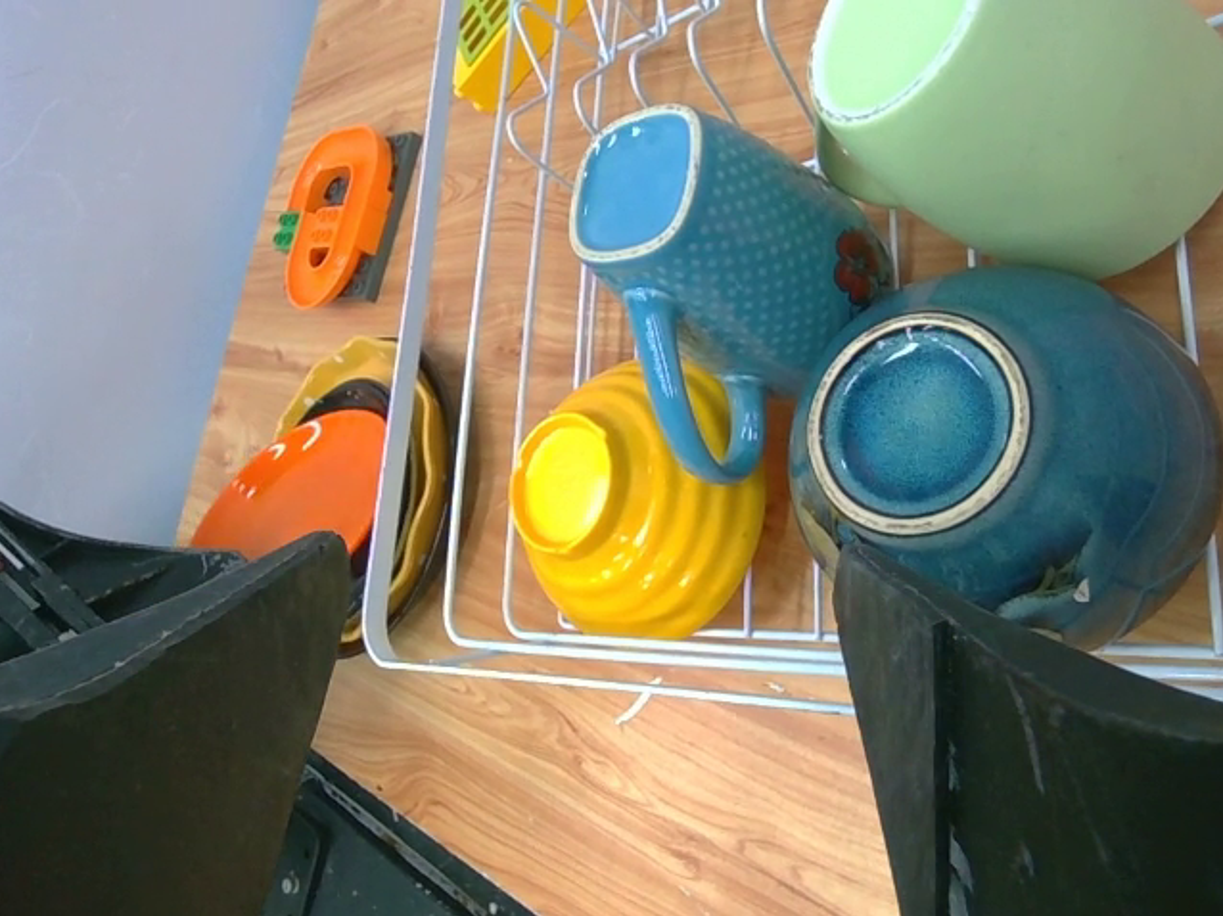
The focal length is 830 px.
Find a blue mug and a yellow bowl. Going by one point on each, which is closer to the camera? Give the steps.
Blue mug: pixel (1009, 455), depth ≈ 20.0 cm
Yellow bowl: pixel (637, 531), depth ≈ 30.6 cm
Comparison: 20.0 < 30.6
Answer: blue mug
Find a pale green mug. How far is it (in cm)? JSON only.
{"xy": [1038, 119], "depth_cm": 19.7}
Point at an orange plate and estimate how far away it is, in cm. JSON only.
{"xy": [298, 493], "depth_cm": 52.2}
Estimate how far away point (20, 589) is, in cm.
39.1
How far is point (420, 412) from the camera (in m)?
0.466
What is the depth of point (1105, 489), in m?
0.200
